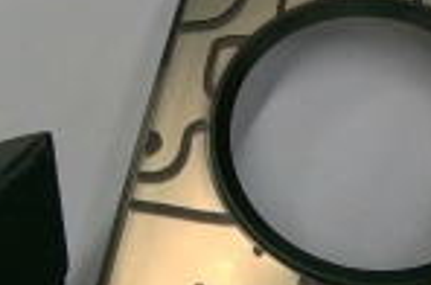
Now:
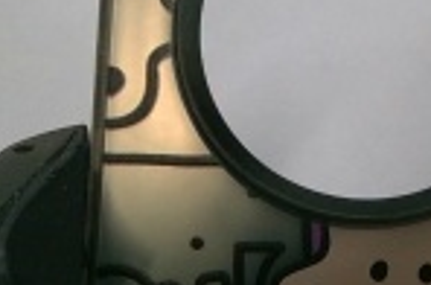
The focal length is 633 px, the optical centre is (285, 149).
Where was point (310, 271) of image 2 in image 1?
moved
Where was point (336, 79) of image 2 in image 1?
out of view
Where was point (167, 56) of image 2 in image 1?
moved
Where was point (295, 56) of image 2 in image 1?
out of view
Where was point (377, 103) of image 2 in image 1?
out of view
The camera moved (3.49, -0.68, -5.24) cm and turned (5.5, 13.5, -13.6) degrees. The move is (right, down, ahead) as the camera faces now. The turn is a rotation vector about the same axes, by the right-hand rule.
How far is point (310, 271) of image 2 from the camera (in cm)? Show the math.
Match in image 1: it moved, so can't triangulate
Depth ≈ 8.6 cm
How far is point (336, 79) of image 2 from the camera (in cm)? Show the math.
Match in image 1: out of view, so can't triangulate
Depth ≈ 22.3 cm
